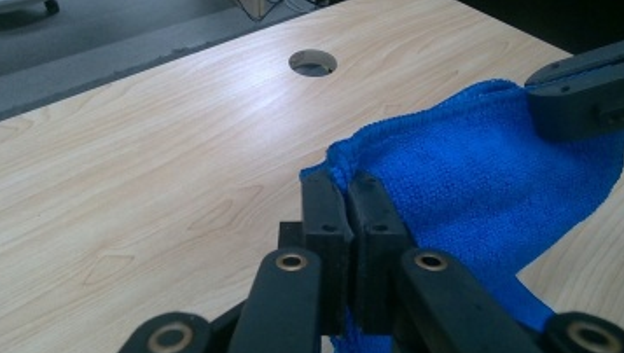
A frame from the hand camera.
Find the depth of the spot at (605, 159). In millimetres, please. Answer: That's 149 millimetres.
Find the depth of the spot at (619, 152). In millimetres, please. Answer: That's 151 millimetres.
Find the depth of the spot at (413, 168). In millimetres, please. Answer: That's 106 millimetres.
